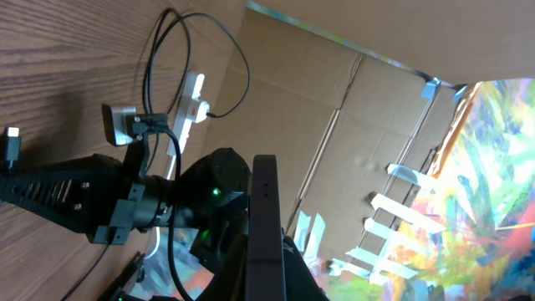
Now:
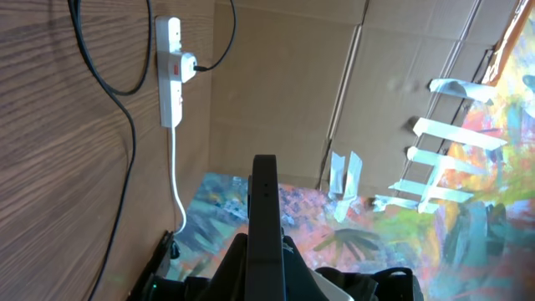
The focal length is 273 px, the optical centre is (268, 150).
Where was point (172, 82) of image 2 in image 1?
[187, 120]
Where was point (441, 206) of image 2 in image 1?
[390, 280]
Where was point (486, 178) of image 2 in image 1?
[428, 258]
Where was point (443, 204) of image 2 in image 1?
[391, 278]
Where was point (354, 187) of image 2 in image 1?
[314, 248]
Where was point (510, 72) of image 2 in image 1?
[448, 170]
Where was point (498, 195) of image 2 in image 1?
[438, 276]
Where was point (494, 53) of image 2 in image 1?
[436, 152]
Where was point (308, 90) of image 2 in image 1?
[288, 152]
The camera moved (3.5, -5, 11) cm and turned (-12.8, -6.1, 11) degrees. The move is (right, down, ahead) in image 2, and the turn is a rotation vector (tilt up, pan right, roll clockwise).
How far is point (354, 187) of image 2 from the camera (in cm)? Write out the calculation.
In image 1: (314, 248)
Lens distortion: small
Corrected for the turn = (314, 248) rotated by (12.8, 6.1, -11) degrees = (353, 172)
Disparity in y = 172 - 187 = -15 px
Pixels from centre = 172 - 150 = 22 px
Depth = (focal length * move down - pixels from centre * move ahead) / disparity = (273 * (-5) - 22 * 11) / (-15) = (-1365 - 242) / (-15) = -1607 / (-15) = 107.1 cm
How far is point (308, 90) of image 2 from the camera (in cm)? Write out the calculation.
In image 1: (288, 152)
Lens distortion: small
Corrected for the turn = (288, 152) rotated by (12.8, 6.1, -11) degrees = (312, 83)
Disparity in y = 83 - 90 = -7 px, too small to triangulate
Depth by eye ≈ 91.2 cm
